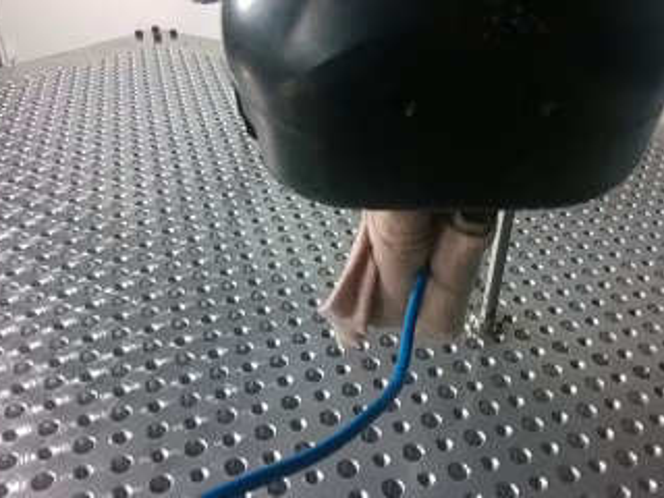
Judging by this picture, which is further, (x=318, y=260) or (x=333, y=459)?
(x=318, y=260)

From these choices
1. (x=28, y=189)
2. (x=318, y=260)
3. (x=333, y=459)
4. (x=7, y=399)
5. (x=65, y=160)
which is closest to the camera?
(x=333, y=459)

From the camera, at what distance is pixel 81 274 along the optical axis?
1.218 feet

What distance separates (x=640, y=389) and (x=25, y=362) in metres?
0.290

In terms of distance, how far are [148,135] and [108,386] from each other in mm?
310

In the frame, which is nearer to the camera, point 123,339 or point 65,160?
point 123,339

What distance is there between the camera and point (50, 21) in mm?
1622

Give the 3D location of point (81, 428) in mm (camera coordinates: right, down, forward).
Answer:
(-104, 75, 272)

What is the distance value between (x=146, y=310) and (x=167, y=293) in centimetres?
1.6

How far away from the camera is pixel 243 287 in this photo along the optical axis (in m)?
0.362

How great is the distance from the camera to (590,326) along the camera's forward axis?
33.0 centimetres

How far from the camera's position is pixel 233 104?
62.3 cm

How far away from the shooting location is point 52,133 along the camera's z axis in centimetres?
55.1

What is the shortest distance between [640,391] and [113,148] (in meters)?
0.428

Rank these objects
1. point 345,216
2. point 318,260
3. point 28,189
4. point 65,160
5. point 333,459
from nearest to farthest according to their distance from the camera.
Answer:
point 333,459
point 318,260
point 345,216
point 28,189
point 65,160

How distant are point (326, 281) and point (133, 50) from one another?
533 millimetres

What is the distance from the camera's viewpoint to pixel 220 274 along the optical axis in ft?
1.236

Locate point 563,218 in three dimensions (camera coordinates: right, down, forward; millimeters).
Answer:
(163, -21, 435)

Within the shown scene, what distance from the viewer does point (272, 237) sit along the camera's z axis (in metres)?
0.410

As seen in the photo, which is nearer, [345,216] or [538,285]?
[538,285]

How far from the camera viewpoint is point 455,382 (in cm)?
29.3

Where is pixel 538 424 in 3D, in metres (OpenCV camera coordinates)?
(0.092, 0.078, 0.273)

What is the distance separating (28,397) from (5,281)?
10.2 centimetres
